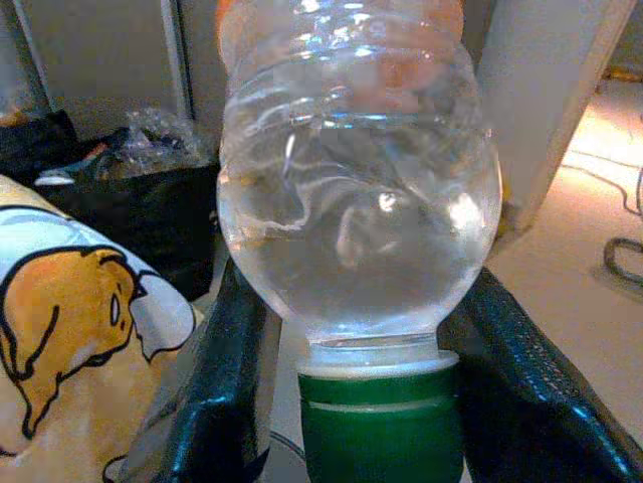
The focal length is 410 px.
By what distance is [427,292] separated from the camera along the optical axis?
0.07 meters

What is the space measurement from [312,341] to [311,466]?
2.0 centimetres

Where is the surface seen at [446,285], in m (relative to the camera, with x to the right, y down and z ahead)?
(0.021, 0.008, 0.071)

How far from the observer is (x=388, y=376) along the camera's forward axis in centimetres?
6.4

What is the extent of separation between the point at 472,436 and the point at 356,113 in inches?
2.28

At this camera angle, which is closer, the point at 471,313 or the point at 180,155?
the point at 471,313

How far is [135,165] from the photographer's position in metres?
1.04

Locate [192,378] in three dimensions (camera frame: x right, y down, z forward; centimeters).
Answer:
(-1.9, 2.1, 6.1)

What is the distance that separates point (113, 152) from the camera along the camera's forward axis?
106.4 cm

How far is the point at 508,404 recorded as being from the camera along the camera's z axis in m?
0.06

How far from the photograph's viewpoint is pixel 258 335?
6.8 centimetres

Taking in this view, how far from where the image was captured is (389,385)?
0.06 m

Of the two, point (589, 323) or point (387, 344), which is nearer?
point (387, 344)

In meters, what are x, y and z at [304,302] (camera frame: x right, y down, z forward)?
(-0.003, 0.011, 0.072)

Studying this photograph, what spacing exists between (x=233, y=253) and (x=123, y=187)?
90.9 centimetres

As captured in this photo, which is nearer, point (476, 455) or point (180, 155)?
point (476, 455)

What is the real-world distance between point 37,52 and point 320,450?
1.32 metres

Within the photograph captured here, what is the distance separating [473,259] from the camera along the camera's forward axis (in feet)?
0.23

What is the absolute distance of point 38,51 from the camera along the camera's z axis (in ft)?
3.41
